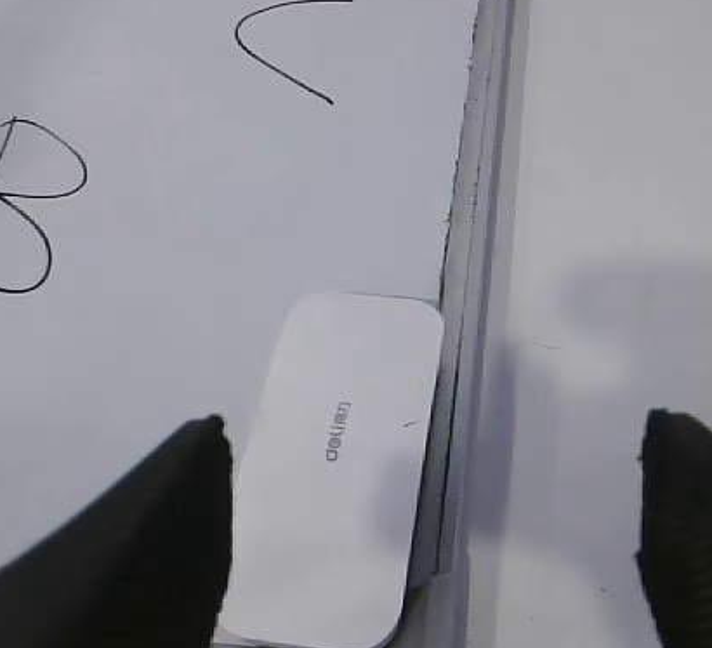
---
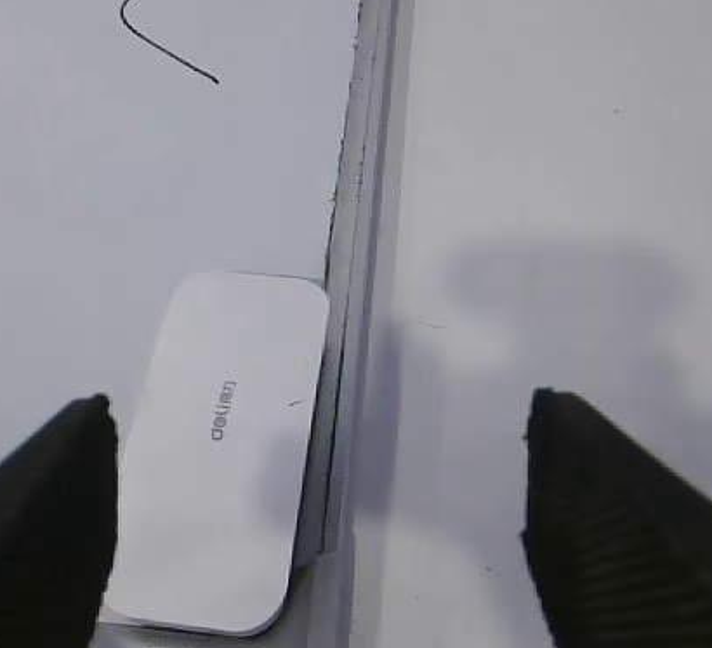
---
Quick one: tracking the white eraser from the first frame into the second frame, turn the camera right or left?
left
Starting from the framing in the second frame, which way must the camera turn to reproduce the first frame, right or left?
left
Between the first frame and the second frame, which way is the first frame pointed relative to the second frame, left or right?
left
